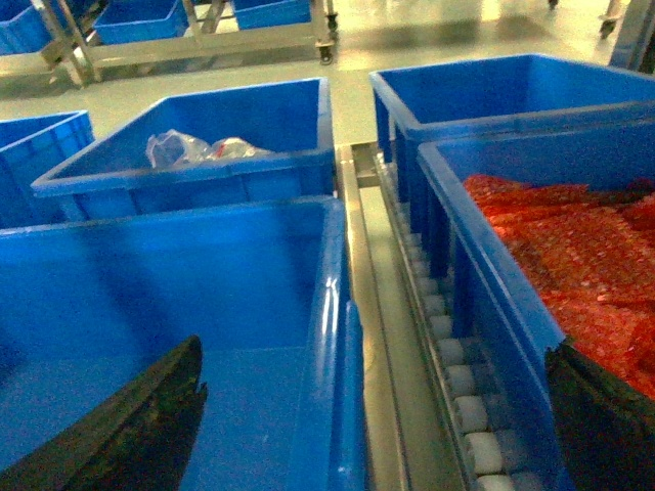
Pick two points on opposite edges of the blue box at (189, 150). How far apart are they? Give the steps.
Real span ≈ 35.2 cm
Edge pixels: (60, 164), (332, 135)
Span in the image = √((332 - 60)² + (164 - 135)²) = 274 px
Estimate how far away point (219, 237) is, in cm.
34.5
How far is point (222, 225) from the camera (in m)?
0.339
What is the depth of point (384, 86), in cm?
70.3
